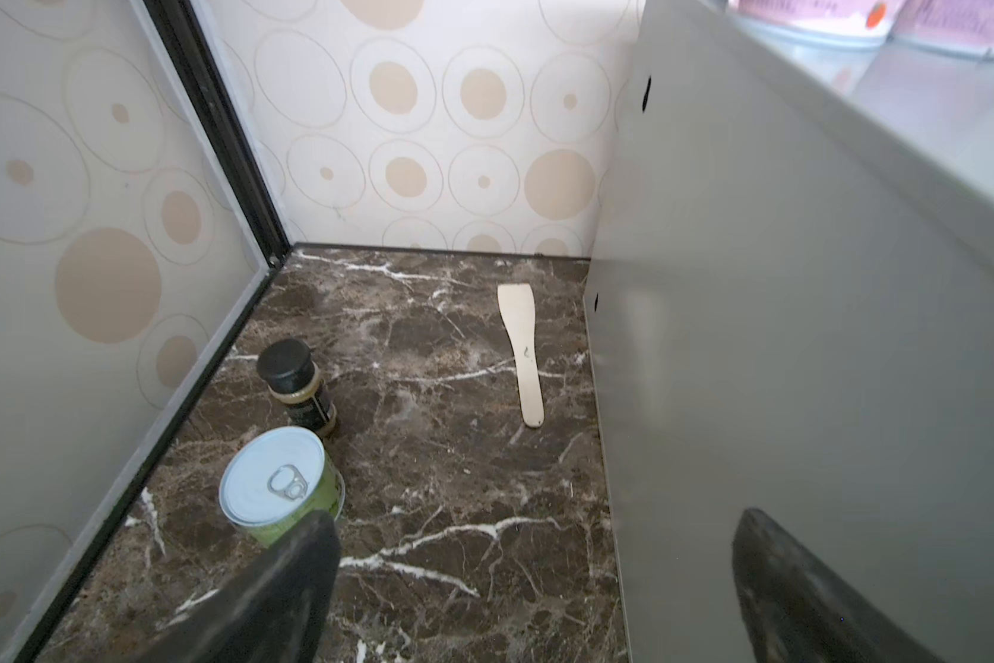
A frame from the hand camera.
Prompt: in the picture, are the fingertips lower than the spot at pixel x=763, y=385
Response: Yes

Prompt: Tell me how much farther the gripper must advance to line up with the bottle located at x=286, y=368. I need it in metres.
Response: 0.218 metres

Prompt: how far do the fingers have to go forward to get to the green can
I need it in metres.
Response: 0.167 metres

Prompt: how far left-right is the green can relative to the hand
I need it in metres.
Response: Left by 0.195 metres

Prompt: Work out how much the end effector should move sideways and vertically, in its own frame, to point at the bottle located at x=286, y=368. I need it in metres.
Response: Left by 0.202 metres, down by 0.103 metres

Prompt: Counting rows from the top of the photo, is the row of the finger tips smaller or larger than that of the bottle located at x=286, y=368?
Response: Larger

